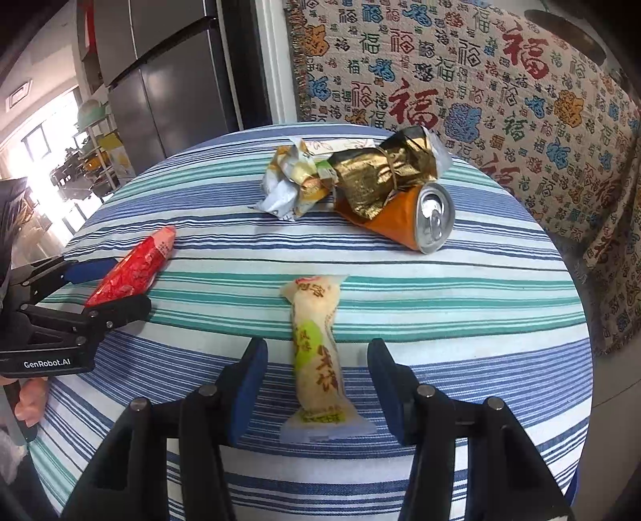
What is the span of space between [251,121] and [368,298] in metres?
0.645

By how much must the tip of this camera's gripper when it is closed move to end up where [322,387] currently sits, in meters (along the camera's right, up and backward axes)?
(0.002, -0.014, 0.023)

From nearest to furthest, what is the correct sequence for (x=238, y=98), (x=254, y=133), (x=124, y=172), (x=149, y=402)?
(x=149, y=402)
(x=254, y=133)
(x=238, y=98)
(x=124, y=172)

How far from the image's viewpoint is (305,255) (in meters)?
0.185

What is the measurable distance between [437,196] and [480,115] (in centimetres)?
46.8

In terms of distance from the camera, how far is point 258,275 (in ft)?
0.574

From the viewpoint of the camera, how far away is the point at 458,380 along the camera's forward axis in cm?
11.9

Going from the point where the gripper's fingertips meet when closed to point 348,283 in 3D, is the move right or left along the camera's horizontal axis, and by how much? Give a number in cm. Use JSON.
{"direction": "right", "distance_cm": 2.1}

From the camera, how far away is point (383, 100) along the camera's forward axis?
1.494 ft

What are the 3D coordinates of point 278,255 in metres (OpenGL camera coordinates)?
(-0.029, 0.017, -0.187)

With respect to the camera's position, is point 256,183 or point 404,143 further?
point 256,183

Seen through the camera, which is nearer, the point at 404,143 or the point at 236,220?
the point at 404,143

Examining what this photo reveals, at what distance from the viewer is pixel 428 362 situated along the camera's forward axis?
0.128 m

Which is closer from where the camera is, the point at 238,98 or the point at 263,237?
the point at 263,237

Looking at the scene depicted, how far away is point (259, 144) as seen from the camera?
0.339m

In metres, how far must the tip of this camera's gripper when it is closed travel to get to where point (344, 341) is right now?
0.019

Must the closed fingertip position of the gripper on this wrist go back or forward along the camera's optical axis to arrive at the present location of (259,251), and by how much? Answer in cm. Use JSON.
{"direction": "forward", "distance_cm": 6.1}

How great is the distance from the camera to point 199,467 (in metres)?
0.043

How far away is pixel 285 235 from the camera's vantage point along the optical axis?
200 mm

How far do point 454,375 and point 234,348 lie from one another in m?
0.134

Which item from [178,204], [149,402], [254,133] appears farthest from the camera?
[254,133]

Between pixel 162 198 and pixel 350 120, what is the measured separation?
493mm

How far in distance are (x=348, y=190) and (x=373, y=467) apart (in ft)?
0.545

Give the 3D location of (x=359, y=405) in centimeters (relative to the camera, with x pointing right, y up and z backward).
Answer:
(2.3, -6.8, -11.6)

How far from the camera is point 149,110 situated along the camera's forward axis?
0.657 meters

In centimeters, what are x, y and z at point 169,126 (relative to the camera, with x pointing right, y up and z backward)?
(-57.7, 58.9, -70.5)

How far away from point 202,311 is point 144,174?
0.355 m
